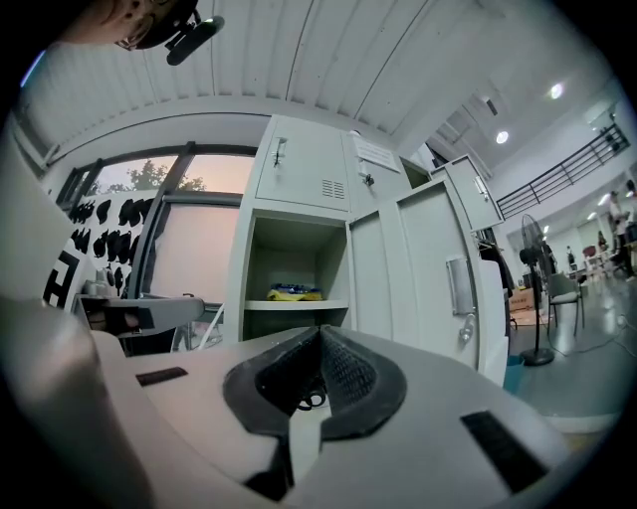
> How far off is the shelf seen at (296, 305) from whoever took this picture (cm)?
35.8 centimetres
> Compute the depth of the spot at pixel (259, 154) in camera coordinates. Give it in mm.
393 millimetres
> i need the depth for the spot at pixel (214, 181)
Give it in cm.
116.4 centimetres
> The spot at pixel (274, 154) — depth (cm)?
40.7 centimetres
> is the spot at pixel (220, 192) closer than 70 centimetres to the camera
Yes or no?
no
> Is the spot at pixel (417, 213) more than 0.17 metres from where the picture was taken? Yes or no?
yes
